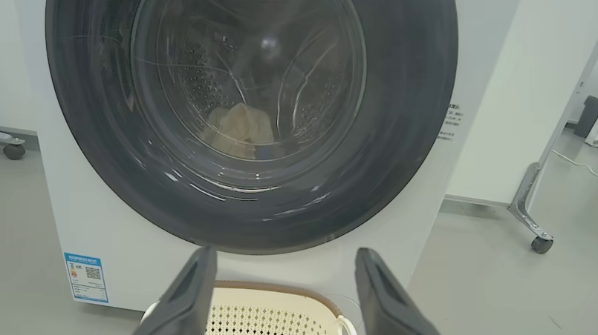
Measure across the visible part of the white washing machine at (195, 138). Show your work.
True span ≈ 55.7 cm
Edges: (39, 138), (463, 138)
Span in the image = 463 − 39 = 424 px
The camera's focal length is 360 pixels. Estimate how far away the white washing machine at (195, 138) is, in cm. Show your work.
Distance = focal length × true span / span in the image = 360 × 55.7 / 424 = 47.3 cm
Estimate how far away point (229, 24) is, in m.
0.442
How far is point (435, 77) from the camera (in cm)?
38.6
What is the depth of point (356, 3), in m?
0.386
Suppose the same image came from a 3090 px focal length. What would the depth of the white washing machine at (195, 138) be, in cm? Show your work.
Distance = focal length × true span / span in the image = 3090 × 55.7 / 424 = 405.9 cm
